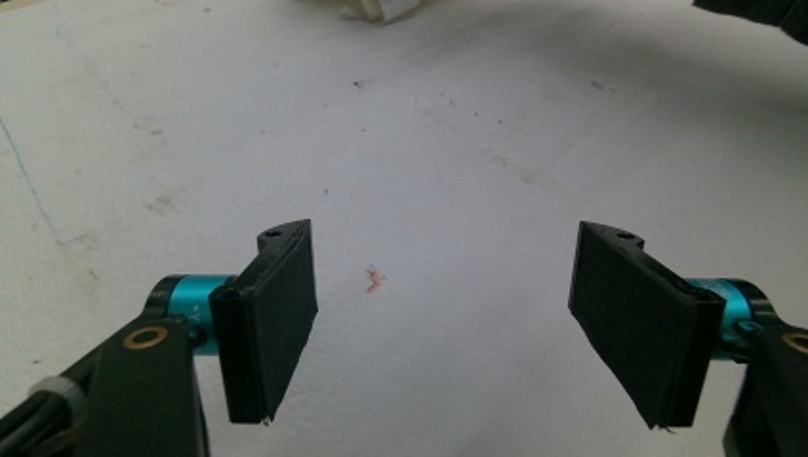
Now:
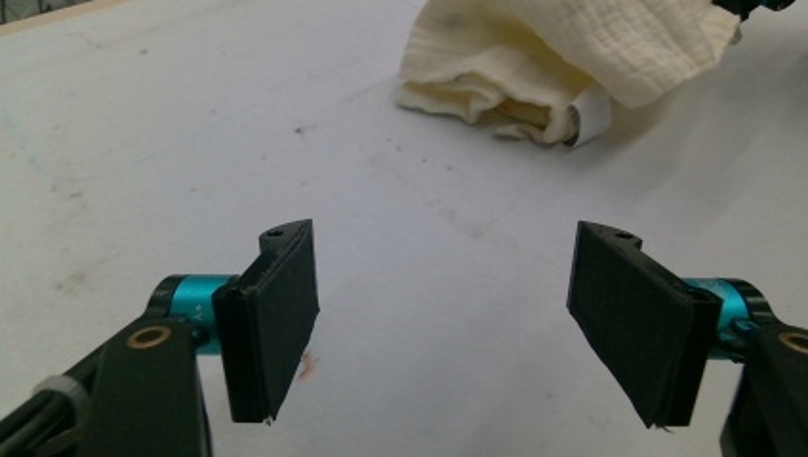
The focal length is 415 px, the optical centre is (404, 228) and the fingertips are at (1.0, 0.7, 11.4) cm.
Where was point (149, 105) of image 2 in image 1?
[214, 58]
